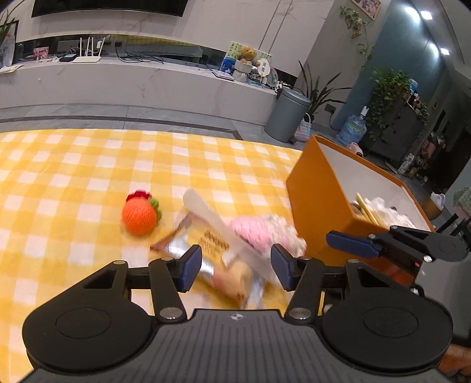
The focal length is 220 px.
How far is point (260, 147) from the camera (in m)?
0.510
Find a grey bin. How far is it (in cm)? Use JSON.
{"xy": [290, 108], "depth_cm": 151.5}
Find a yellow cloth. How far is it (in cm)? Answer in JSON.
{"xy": [66, 182], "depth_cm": 24.1}
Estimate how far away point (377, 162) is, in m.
2.571
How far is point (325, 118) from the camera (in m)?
2.283
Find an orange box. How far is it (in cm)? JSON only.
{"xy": [327, 176], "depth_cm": 29.0}
